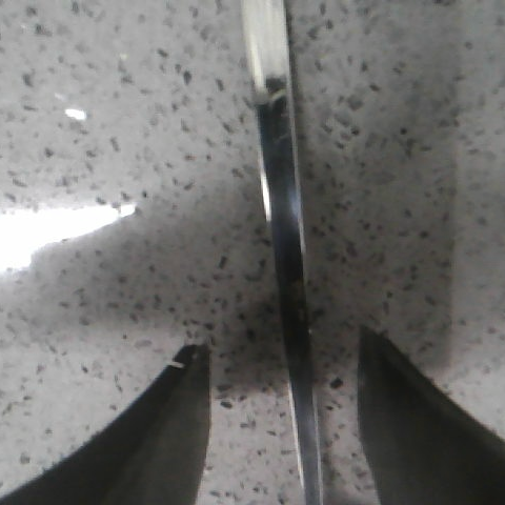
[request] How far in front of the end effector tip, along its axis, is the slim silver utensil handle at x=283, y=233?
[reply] 0.018 m
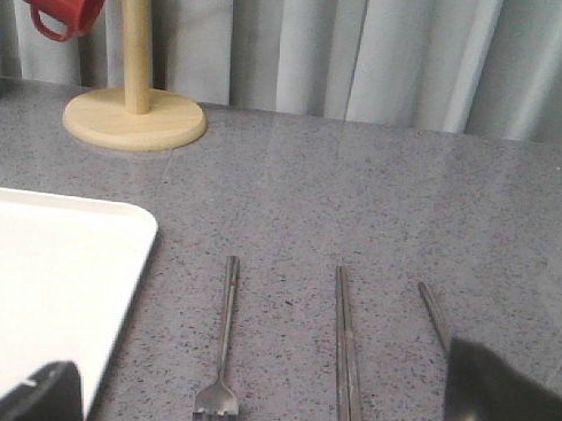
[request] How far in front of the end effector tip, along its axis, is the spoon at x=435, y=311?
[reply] 0.260 m
